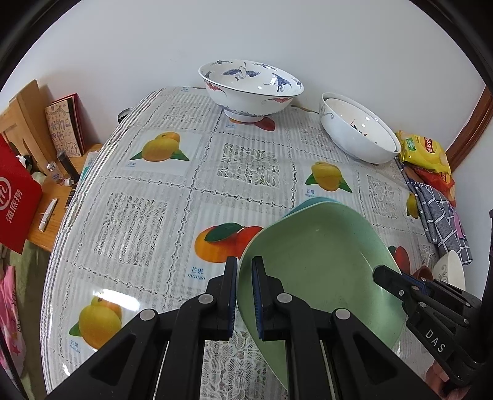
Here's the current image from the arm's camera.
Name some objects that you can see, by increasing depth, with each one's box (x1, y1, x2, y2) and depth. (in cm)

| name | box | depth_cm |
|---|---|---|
| white patterned bowl | [198, 60, 304, 122] | 21.3 |
| white oval bowl | [319, 93, 401, 164] | 35.9 |

